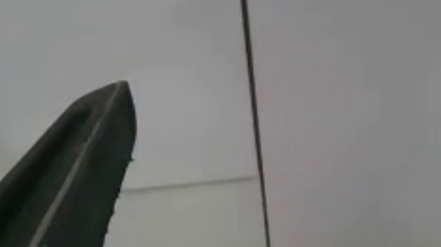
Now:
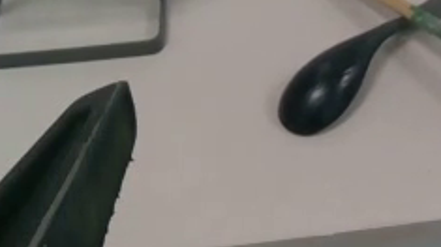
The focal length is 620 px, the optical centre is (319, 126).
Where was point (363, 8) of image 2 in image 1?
out of view
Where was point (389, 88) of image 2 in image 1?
out of view
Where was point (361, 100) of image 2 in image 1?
out of view
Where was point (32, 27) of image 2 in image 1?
out of view
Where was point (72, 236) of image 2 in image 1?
on the gripper
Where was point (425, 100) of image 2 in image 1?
out of view
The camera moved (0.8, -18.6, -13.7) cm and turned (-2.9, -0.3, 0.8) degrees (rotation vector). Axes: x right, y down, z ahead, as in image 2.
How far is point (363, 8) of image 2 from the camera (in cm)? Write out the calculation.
In image 1: out of view, so can't triangulate
Estimated depth ≈ 42.2 cm
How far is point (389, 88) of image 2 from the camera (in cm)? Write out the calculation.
In image 1: out of view, so can't triangulate
Estimated depth ≈ 37.5 cm
